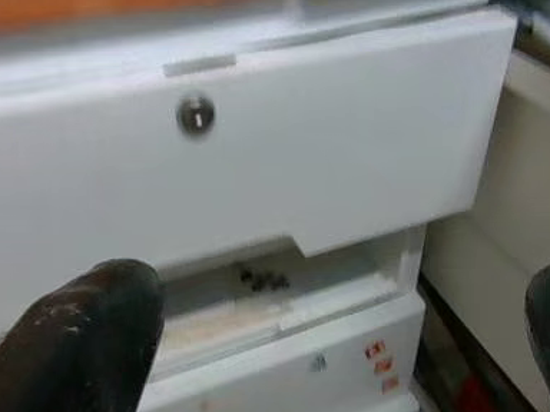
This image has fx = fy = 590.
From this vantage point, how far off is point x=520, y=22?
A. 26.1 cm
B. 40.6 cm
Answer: B. 40.6 cm
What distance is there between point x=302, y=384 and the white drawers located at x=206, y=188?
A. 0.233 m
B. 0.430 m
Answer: A. 0.233 m
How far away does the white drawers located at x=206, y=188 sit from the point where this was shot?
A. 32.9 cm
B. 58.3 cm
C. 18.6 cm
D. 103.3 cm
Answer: A. 32.9 cm
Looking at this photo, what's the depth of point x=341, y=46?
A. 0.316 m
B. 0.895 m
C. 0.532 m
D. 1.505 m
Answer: A. 0.316 m
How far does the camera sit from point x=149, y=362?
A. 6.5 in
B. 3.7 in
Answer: B. 3.7 in
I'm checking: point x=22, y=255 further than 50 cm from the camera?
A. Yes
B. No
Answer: B. No
